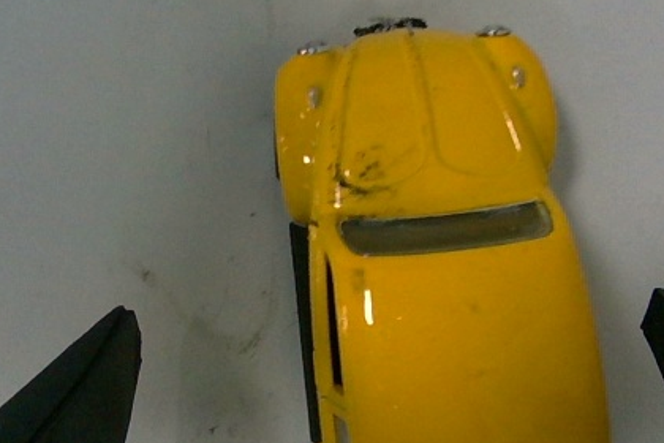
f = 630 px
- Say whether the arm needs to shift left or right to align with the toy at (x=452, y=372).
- Pretty sure it's right.
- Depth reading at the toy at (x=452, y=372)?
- 0.084 m.
